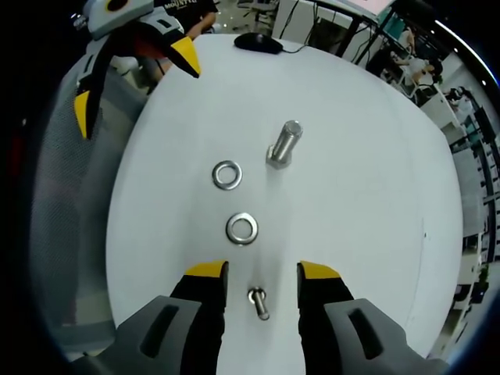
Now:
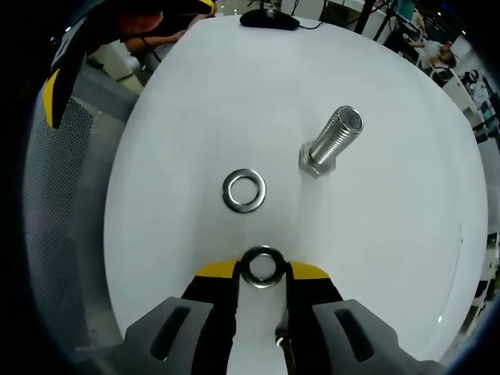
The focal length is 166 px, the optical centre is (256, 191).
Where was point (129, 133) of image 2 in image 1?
[137, 133]
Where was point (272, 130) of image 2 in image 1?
[248, 137]
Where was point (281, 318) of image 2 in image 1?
[255, 276]
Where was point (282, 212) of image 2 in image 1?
[253, 192]
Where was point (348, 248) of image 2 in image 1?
[304, 221]
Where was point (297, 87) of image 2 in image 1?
[269, 106]
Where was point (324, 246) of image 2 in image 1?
[285, 218]
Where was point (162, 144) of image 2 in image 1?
[167, 143]
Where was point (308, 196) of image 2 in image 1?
[272, 182]
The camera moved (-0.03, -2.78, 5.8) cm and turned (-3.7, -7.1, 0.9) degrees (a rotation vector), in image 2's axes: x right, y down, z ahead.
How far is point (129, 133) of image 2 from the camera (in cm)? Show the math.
Match in image 1: (137, 133)
Lens distortion: too large to triangulate
Depth ≈ 15.2 cm
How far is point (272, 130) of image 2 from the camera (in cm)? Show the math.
Match in image 1: (248, 137)
Lens distortion: small
Corrected for the turn = (248, 137) rotated by (3.7, 7.1, -0.9) degrees = (268, 125)
Disparity in y = 125 − 130 = -5 px, too small to triangulate
Depth ≈ 14.4 cm
